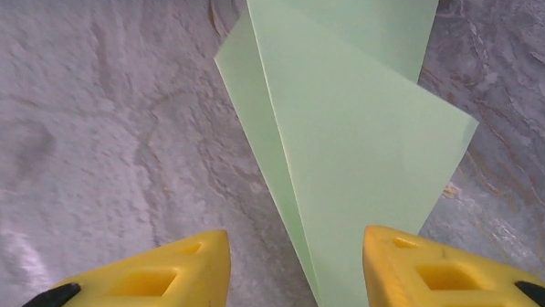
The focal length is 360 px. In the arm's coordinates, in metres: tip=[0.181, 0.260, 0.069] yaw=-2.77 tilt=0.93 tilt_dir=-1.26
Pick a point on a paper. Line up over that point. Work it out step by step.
Paper: pixel (327, 123)
Going straight down, the gripper lands at: (286, 263)
Error right in the picture ≈ 0.013 m
Error up in the picture ≈ 0.045 m
Picture right, in the arm's axes = (cos(yaw), sin(yaw)) = (cos(-2.77), sin(-2.77)) = (-0.932, -0.363)
Picture up, in the arm's axes = (-sin(yaw), cos(yaw)) = (0.363, -0.932)
Move = error right * picture right + error up * picture up = 0.013 * (-0.932, -0.363) + 0.045 * (0.363, -0.932) = (0.004, -0.047) m
Target = tip + move = (0.181, 0.260) + (0.004, -0.047) = (0.185, 0.213) m
Length of the move = sqrt(0.004^2 + (-0.047)^2) = 0.047 m
Lined up already (within 0.02 m)? 0.047 >= 0.02, so no
